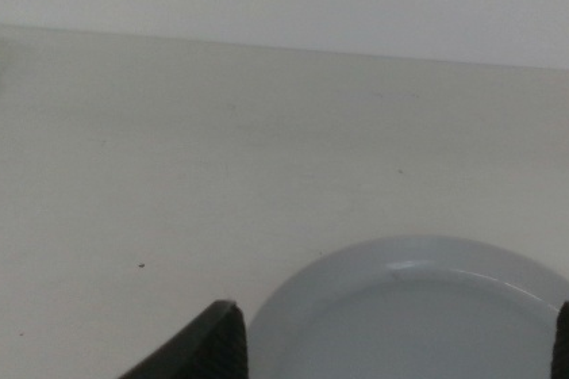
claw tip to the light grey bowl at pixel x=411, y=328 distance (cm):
19.6
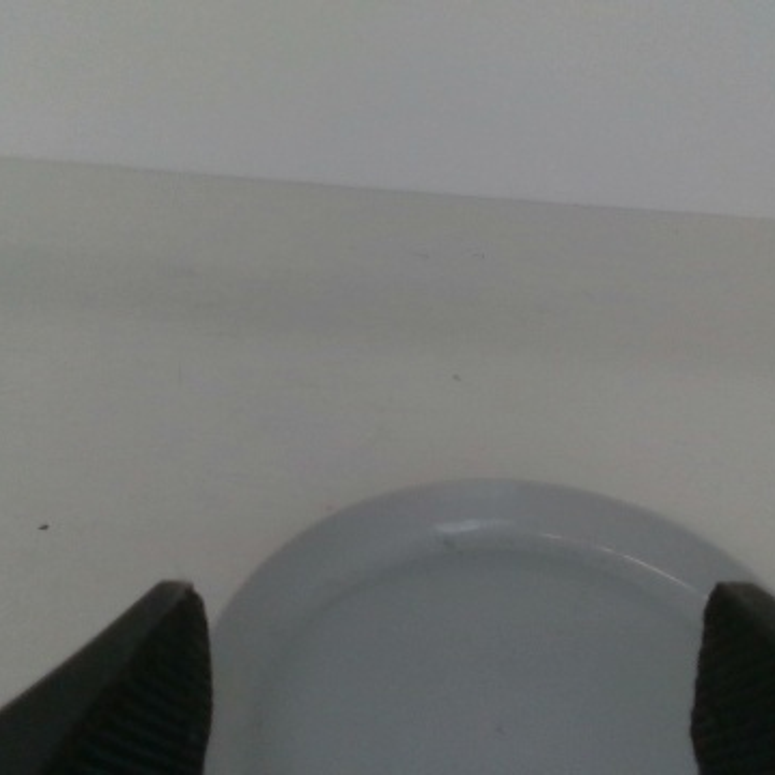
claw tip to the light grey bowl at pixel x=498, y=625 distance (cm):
19.7
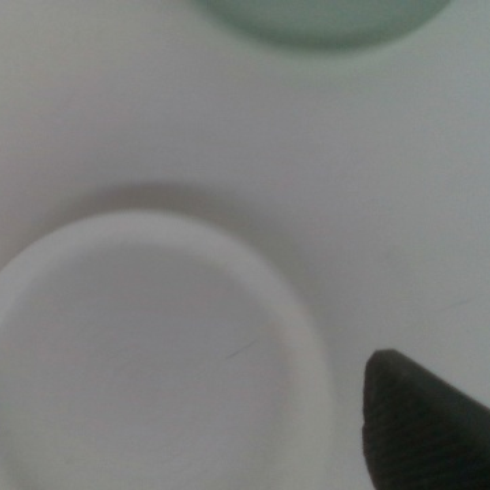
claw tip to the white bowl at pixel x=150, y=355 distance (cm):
20.1
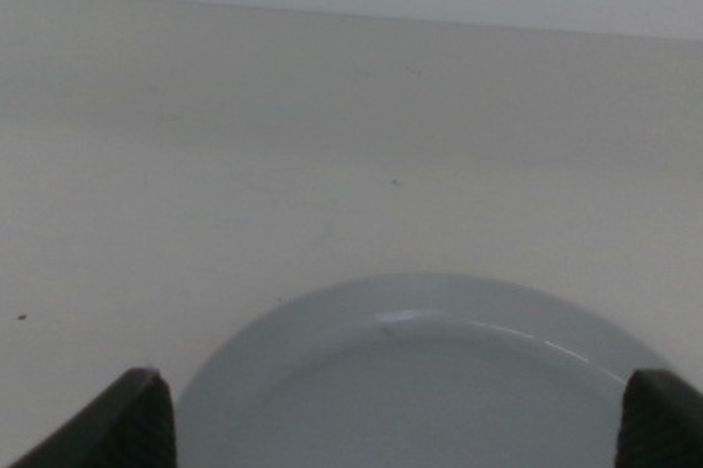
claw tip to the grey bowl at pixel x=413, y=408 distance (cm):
19.5
